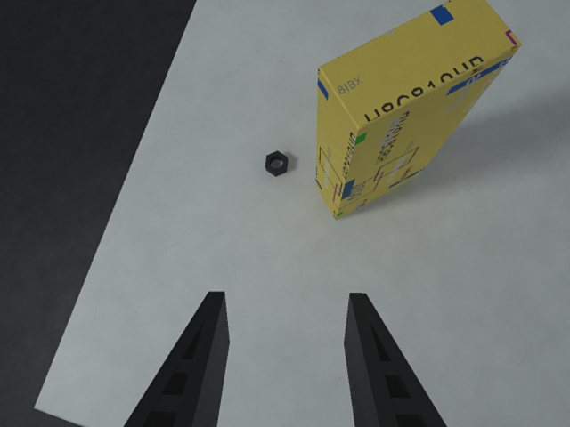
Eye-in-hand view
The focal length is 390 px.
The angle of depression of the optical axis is 76 degrees.
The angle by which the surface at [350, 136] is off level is 90 degrees.
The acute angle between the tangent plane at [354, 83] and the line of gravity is 90 degrees.
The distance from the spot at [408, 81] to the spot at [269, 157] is 19 centimeters.
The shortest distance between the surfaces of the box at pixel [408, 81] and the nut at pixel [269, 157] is 3 centimeters.
